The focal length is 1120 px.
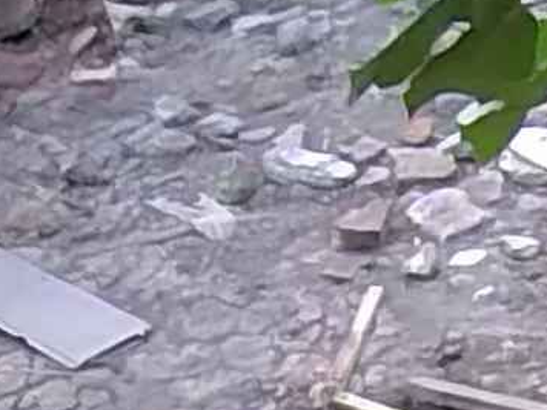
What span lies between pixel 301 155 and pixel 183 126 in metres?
0.219

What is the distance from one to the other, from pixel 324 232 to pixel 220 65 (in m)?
0.565

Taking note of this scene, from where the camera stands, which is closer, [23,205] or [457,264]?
[457,264]

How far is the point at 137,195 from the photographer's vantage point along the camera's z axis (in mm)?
1638

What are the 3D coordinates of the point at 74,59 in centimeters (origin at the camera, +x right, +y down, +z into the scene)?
(-40.4, -29.6, 228.7)

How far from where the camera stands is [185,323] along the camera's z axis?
4.487ft

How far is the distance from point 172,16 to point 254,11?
0.162 metres

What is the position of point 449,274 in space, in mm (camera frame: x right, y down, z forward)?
(224, 88, 1416)

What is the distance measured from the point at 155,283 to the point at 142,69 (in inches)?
27.20

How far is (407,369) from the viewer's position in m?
1.256

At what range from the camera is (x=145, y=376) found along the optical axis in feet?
4.189

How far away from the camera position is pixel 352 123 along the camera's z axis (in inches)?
70.12

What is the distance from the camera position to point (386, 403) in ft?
3.959

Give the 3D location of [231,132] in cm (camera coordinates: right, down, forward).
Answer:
(-6.6, -11.3, 176.3)

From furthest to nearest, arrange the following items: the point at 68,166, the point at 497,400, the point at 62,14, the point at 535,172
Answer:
the point at 62,14
the point at 68,166
the point at 535,172
the point at 497,400

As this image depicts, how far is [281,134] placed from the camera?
1.734 m

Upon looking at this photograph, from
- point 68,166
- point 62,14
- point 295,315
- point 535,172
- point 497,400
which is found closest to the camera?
point 497,400

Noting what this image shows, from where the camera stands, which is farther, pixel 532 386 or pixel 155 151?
pixel 155 151

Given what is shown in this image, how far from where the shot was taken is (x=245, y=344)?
1323mm

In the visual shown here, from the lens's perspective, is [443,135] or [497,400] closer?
[497,400]

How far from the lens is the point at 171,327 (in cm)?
135.7

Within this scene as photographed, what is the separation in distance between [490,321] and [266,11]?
1002 mm

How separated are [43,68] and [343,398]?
1224mm
